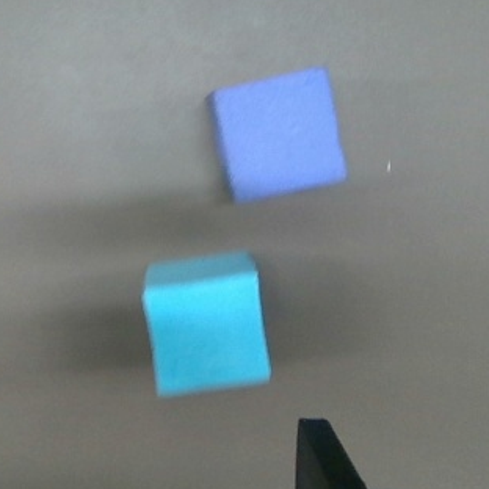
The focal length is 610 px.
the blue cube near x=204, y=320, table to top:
6.0 centimeters.
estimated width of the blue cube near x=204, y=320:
5.9 centimeters.
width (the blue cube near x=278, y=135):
6.1 centimeters.
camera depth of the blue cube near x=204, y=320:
32.4 centimeters.
